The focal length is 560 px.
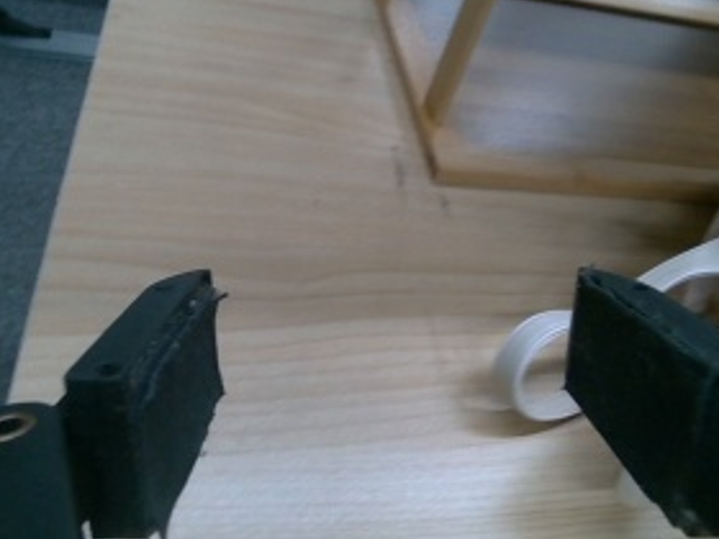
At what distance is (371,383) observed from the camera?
0.202 metres

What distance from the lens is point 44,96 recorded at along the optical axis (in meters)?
1.224

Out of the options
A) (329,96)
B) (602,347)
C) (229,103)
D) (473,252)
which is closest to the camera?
(602,347)

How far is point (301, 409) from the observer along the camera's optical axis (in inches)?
7.43

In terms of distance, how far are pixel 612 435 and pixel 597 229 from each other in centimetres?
21.8

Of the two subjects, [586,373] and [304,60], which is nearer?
[586,373]

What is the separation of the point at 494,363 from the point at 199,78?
7.99 inches

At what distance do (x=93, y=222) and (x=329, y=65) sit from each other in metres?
0.170

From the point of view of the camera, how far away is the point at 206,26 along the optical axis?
1.033 feet

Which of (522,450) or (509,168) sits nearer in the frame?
(522,450)

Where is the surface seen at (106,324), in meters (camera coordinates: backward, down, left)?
(-0.189, 0.019, 0.088)

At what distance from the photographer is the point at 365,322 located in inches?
8.56

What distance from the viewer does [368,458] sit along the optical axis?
0.184 meters

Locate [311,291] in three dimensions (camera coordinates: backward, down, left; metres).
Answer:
(-0.220, 0.009, 0.019)

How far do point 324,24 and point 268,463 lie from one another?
0.275m

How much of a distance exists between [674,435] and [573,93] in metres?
0.327

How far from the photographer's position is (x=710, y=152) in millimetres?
360

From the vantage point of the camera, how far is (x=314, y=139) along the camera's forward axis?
27.8 centimetres

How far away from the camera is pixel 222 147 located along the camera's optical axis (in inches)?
10.14

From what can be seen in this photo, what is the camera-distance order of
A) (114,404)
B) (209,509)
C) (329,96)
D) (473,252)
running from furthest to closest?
1. (329,96)
2. (473,252)
3. (209,509)
4. (114,404)

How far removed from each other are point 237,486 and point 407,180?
0.542 ft

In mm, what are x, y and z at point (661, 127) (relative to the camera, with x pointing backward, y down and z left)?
(-364, -91, -193)

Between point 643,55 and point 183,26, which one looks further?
point 643,55
